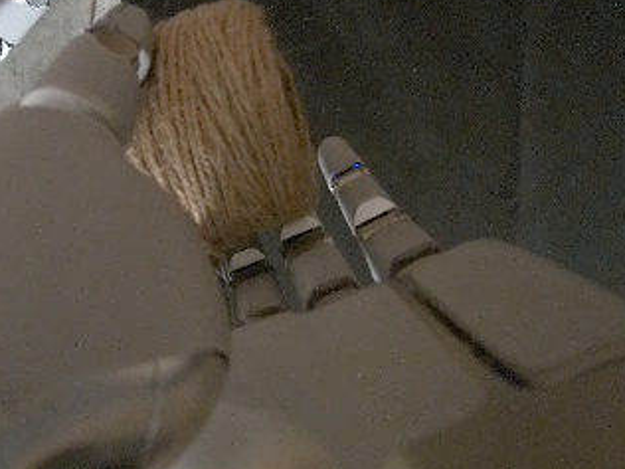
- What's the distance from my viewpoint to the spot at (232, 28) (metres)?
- In this image, the depth of the spot at (232, 28) is roughly 0.115 m.
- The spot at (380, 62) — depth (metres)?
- Measured from the camera, the spot at (380, 62) is 0.466 m away.
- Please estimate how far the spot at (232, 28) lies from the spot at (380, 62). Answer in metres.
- The Euclidean distance from the spot at (232, 28) to the spot at (380, 62) measures 0.377 m.
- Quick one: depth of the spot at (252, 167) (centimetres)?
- Along the camera's viewing axis, the spot at (252, 167) is 11.8 cm out.
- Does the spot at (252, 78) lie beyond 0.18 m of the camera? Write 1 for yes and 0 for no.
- 0
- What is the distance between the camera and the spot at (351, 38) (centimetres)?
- The spot at (351, 38) sits 48.3 cm from the camera.
